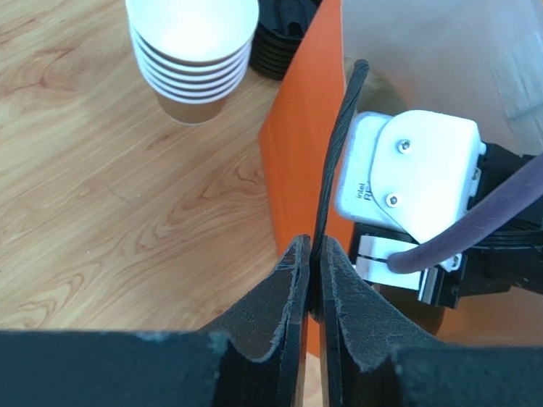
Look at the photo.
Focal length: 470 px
the wooden table seen at (10, 164) camera range: 0.439 metres
point (22, 1) distance from viewpoint: 0.467 metres
point (71, 297) z distance from camera: 0.427 metres
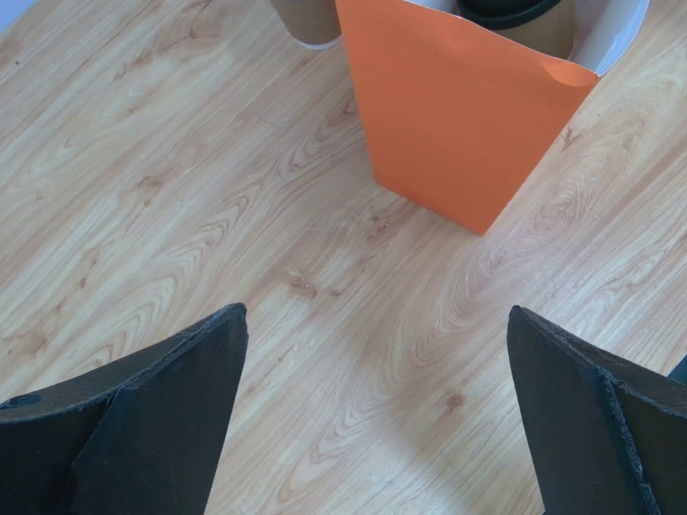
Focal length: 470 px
point (542, 131) camera range: 0.202 metres
the bag seen at (468, 119) distance from viewpoint: 0.227 metres
point (268, 449) z distance from camera: 0.413 metres
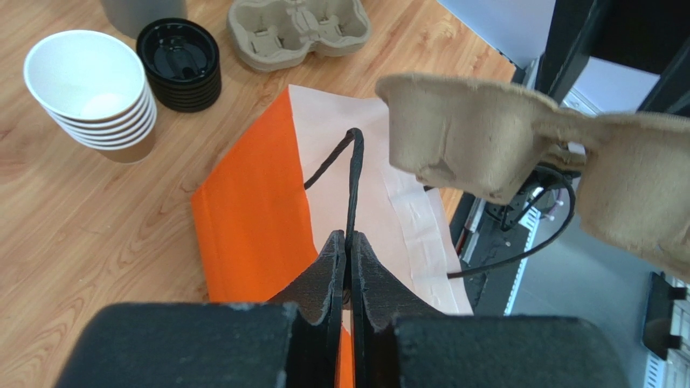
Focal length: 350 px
the wooden bench seen at (73, 243) camera range: 0.405 metres
the orange bag seen at (255, 218) distance from viewpoint: 0.291 metres
point (480, 202) z distance from camera: 0.627 metres
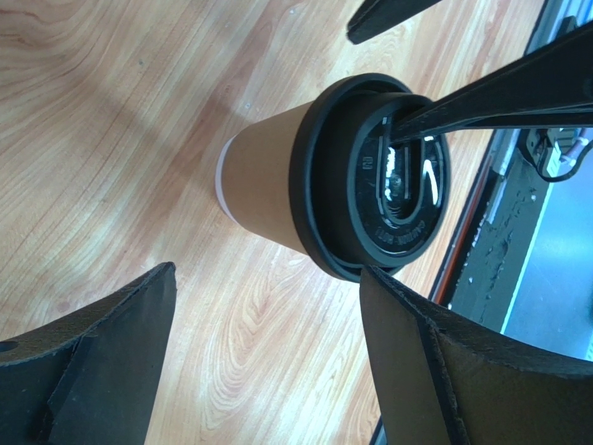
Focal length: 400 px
the cup seen at (268, 181) camera range: 0.174 metres
point (187, 201) distance from viewpoint: 0.217 metres
point (104, 134) z distance from camera: 0.186 metres
